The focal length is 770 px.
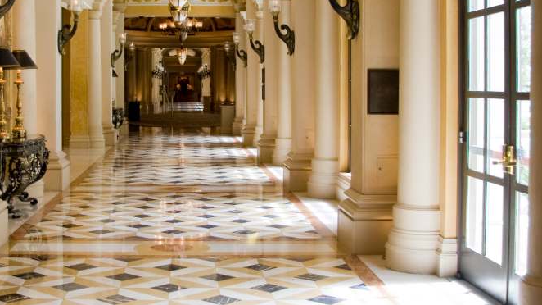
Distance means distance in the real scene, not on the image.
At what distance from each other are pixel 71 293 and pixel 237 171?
8.89m

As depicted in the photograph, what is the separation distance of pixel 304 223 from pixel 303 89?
10.5 ft

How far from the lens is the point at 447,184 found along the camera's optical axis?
6.43m

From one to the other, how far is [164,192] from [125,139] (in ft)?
40.6

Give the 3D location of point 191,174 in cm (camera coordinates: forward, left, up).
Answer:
(1415, 146, -40)

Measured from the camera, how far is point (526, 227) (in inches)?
206

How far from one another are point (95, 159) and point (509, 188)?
12.2 metres

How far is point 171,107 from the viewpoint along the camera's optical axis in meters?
53.3

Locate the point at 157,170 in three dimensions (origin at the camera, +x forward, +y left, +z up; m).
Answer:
(14.84, 2.19, -0.34)

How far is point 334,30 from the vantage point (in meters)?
10.7

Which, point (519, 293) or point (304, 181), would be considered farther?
point (304, 181)

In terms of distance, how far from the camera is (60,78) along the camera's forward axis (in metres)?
10.9

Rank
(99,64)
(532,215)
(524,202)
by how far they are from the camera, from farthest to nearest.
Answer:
(99,64), (524,202), (532,215)

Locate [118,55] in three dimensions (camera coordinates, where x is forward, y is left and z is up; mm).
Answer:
(22794, 4575, 2904)

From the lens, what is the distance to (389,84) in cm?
721

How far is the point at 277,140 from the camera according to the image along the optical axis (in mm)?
15172

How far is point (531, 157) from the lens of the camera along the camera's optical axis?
4006 millimetres

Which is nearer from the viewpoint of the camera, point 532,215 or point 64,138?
point 532,215

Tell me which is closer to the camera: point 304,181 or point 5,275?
point 5,275

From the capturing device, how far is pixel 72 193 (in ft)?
36.9

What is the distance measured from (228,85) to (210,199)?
1338 inches

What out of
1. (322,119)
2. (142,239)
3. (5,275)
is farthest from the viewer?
(322,119)

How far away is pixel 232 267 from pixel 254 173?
7570mm
